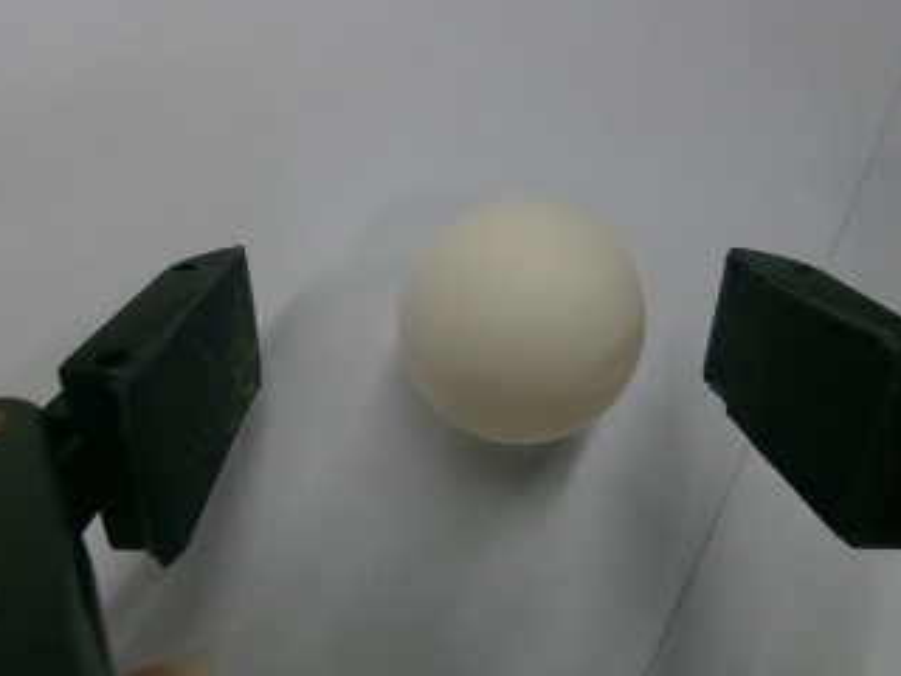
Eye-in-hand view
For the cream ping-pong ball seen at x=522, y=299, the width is 3.7 cm.
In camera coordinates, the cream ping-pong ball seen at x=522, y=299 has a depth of 8.3 cm.
